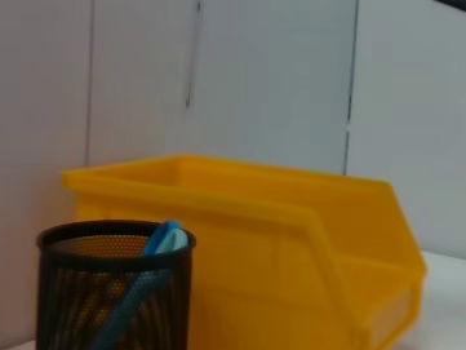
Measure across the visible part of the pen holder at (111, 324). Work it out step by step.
Real size ≈ 7.6 cm
Opposite edges: (37, 326), (187, 329)
Size in pixels = √((187 - 37)² + (329 - 326)²) = 150 px
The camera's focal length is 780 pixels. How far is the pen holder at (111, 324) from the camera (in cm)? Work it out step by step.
Distance from the camera = focal length × real size / size in pixels = 780 × 7.6 / 150 = 39.5 cm
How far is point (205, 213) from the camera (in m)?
0.49
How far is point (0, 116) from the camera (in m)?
0.51
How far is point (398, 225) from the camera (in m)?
0.58
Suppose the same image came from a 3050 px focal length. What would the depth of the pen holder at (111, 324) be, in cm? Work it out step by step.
Distance from the camera = focal length × real size / size in pixels = 3050 × 7.6 / 150 = 154.5 cm
